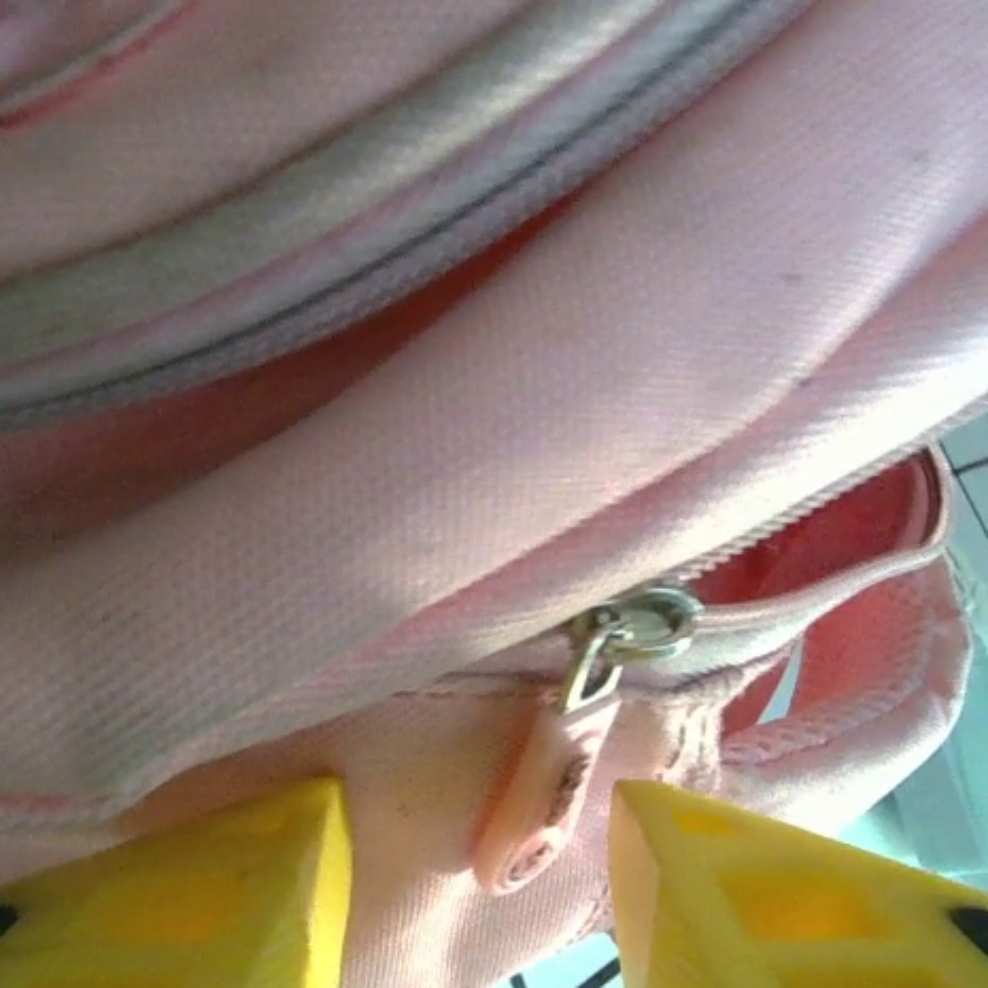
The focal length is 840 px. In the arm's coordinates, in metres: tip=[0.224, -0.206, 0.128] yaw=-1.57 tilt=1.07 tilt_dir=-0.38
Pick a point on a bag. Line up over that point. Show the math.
Bag: pixel (96, 621)
Spot straight below the gripper: (476, 820)
Offset right in the picture ≈ -0.046 m
Offset up in the picture ≈ 0.008 m
Picture right, in the arm's axes = (cos(yaw), sin(yaw)) = (cos(-1.57), sin(-1.57)) = (0.001, -1.000)
Picture up, in the arm's axes = (-sin(yaw), cos(yaw)) = (1.000, 0.001)
Move = offset right × picture right + offset up × picture up = -0.046 × (0.001, -1.000) + 0.008 × (1.000, 0.001) = (0.008, 0.046) m
Target = tip + move = (0.224, -0.206) + (0.008, 0.046) = (0.232, -0.160) m
Length of the move = √(0.008² + 0.046²) = 0.047 m
Lined up already (within 0.02 m)? 0.047 ≥ 0.02, so no
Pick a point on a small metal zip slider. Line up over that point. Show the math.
Small metal zip slider: pixel (649, 625)
Spot straight below the gripper: (476, 820)
Offset right in the picture ≈ 0.000 m
Offset up in the picture ≈ 0.014 m
Picture right, in the arm's axes = (cos(yaw), sin(yaw)) = (cos(-1.57), sin(-1.57)) = (0.001, -1.000)
Picture up, in the arm's axes = (-sin(yaw), cos(yaw)) = (1.000, 0.001)
Move = offset right × picture right + offset up × picture up = 0.000 × (0.001, -1.000) + 0.014 × (1.000, 0.001) = (0.014, 0.000) m
Target = tip + move = (0.224, -0.206) + (0.014, 0.000) = (0.238, -0.206) m
Length of the move = √(0.014² + 0.000²) = 0.014 m
Lined up already (within 0.02 m)? 0.014 < 0.02, so yes
